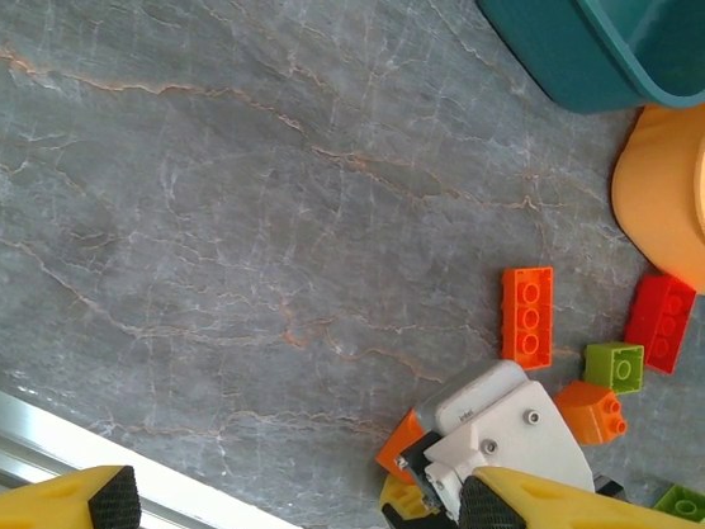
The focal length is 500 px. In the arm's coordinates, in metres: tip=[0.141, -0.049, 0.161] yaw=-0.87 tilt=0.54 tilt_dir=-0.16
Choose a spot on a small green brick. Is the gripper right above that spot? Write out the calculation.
Small green brick: at (613, 367)
Where the gripper would land: (167, 347)
Gap right in the image: about 0.283 m
Gap up in the image: about -0.036 m
Image right, in the arm's axes = (cos(yaw), sin(yaw)) = (cos(-0.87), sin(-0.87)) = (0.645, -0.764)
Image up, in the arm's axes = (-sin(yaw), cos(yaw)) = (0.764, 0.645)
Move = gap right * image right + gap up * image up = 0.283 * (0.645, -0.764) + (-0.036) * (0.764, 0.645) = (0.155, -0.239) m
Target = tip + move = (0.141, -0.049) + (0.155, -0.239) = (0.296, -0.288) m
Length of the move = sqrt(0.155^2 + (-0.239)^2) = 0.285 m
Lined up (within 0.02 m)? 0.285 >= 0.02, so no
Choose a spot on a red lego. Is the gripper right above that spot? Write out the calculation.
Red lego: at (663, 303)
Where the gripper would land: (167, 347)
Gap right in the image: about 0.332 m
Gap up in the image: about 0.003 m
Image right, in the arm's axes = (cos(yaw), sin(yaw)) = (cos(-0.87), sin(-0.87)) = (0.645, -0.764)
Image up, in the arm's axes = (-sin(yaw), cos(yaw)) = (0.764, 0.645)
Move = gap right * image right + gap up * image up = 0.332 * (0.645, -0.764) + 0.003 * (0.764, 0.645) = (0.216, -0.252) m
Target = tip + move = (0.141, -0.049) + (0.216, -0.252) = (0.357, -0.301) m
Length of the move = sqrt(0.216^2 + (-0.252)^2) = 0.332 m
Lined up (within 0.02 m)? 0.332 >= 0.02, so no
